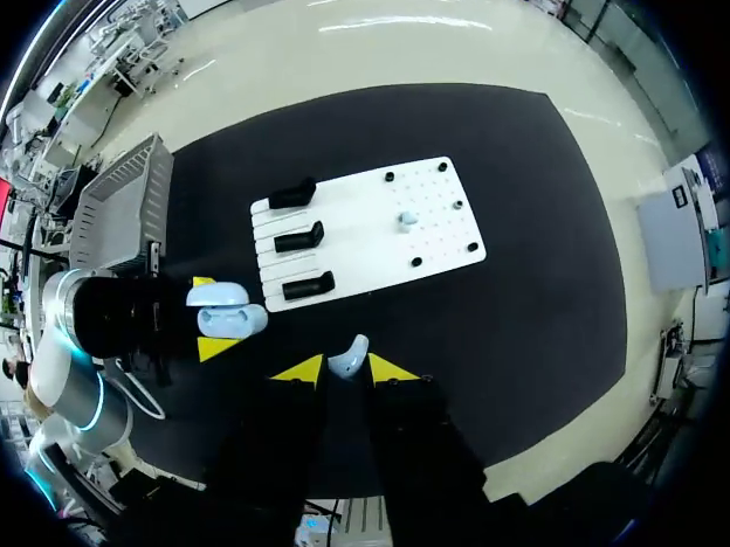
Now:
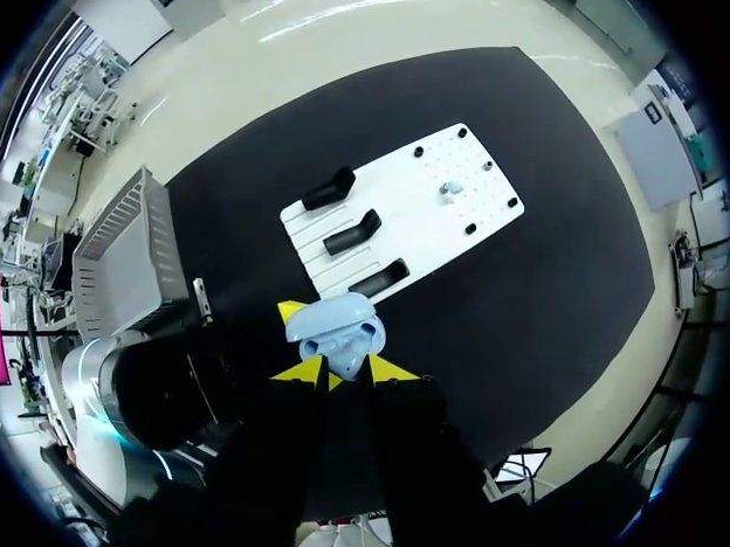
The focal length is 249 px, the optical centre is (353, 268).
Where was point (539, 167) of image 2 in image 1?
[520, 218]
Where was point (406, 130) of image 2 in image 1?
[390, 153]
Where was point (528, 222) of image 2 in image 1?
[485, 270]
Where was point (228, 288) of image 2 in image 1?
[197, 257]
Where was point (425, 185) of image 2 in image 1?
[386, 209]
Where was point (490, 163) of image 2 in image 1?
[461, 202]
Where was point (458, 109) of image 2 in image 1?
[450, 143]
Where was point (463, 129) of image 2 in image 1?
[445, 163]
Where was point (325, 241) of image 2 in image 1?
[276, 238]
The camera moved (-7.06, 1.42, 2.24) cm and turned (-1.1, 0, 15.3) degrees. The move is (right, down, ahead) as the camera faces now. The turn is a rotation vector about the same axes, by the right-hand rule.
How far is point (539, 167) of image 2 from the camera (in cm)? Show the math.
Same point in image 1: (520, 218)
Lens distortion: too large to triangulate
Depth ~ 28.3 cm
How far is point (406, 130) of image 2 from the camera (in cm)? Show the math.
Same point in image 1: (390, 153)
Lens distortion: too large to triangulate
Depth ~ 30.6 cm
